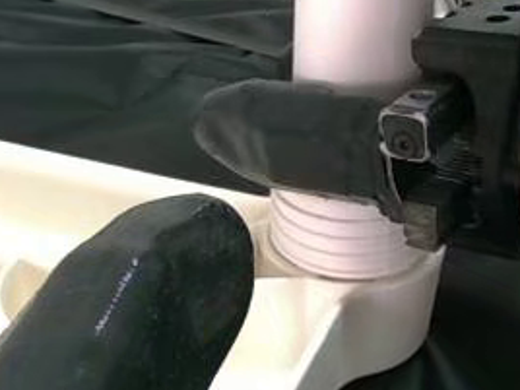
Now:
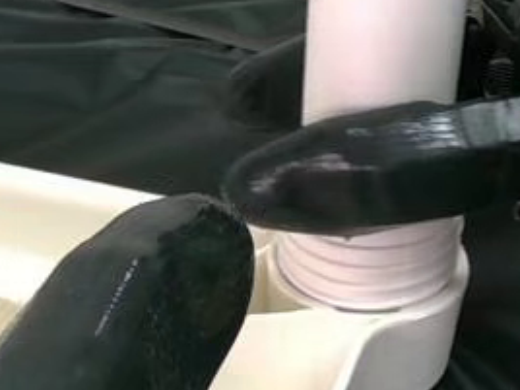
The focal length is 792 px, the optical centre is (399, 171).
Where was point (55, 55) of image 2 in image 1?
[86, 57]
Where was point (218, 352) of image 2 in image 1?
on the gripper
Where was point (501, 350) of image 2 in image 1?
[480, 327]
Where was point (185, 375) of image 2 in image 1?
on the gripper
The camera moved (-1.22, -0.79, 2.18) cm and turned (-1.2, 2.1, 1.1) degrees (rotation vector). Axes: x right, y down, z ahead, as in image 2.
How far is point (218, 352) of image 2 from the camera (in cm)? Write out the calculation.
Same point in image 1: it moves with the camera, so can't triangulate
Depth: about 8.9 cm
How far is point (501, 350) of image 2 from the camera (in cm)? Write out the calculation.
Same point in image 1: (480, 327)
Lens distortion: small
With the camera's turn undone = (480, 327) rotated by (1.2, -2.1, -1.1) degrees = (453, 308)
Disparity in x = 453 - 501 = -48 px
Pixels from centre = 453 - 399 = 54 px
Depth = (focal length * move right - pixels from centre * move ahead) / disparity = (792 * (-1.22) - 54 * 2.18) / (-48) = (-966.24 - 117.72) / (-48) = -1083.96 / (-48) = 22.6 cm
